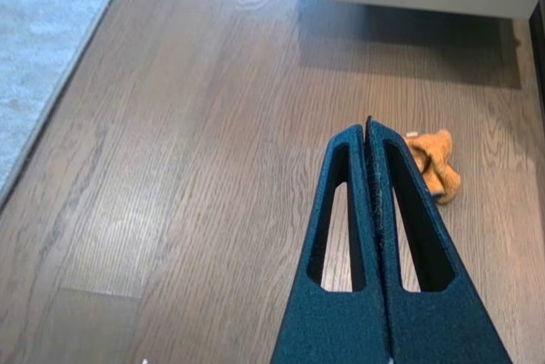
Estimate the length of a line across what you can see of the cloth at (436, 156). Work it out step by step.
Actual size ≈ 11.4 cm
Endpoints: (426, 133), (454, 196)
Size in the image = √((454 − 426)² + (196 − 133)²) = 69 px
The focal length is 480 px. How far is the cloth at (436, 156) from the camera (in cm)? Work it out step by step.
Distance from the camera = focal length × actual size ÷ size in the image = 480 × 11.4 ÷ 69 = 79.3 cm
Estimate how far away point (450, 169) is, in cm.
79.7
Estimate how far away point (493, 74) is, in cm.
96.2
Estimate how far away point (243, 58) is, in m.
0.960
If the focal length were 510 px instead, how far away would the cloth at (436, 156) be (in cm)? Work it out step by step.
Distance from the camera = focal length × actual size ÷ size in the image = 510 × 11.4 ÷ 69 = 84.3 cm
